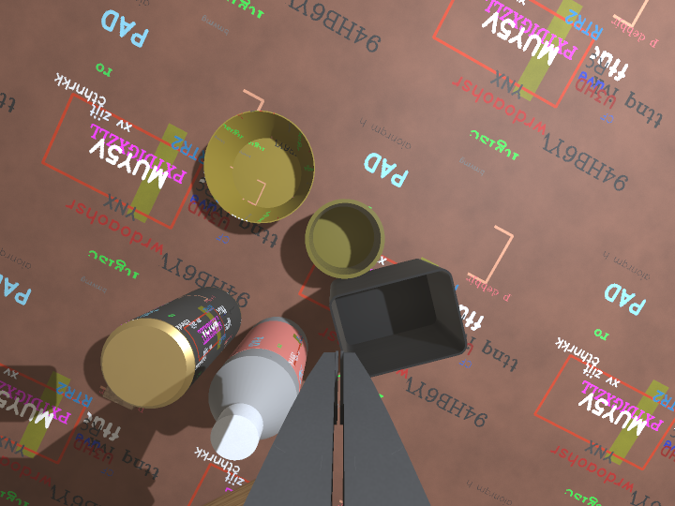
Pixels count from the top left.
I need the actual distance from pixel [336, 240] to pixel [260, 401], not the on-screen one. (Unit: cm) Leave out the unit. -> 17.1
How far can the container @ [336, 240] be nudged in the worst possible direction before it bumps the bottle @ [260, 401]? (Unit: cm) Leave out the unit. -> 6.9
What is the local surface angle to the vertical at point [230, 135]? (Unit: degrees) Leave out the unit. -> 25
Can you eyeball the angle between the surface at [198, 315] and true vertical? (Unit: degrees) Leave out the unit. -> 0
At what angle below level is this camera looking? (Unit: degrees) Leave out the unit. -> 85
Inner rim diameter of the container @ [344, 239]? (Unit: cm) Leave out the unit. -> 6.6
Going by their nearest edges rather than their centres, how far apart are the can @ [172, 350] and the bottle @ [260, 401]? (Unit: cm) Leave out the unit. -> 1.1
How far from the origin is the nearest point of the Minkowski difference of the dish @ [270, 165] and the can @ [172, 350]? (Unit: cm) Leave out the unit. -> 7.9
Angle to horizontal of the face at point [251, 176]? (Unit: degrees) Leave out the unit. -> 0
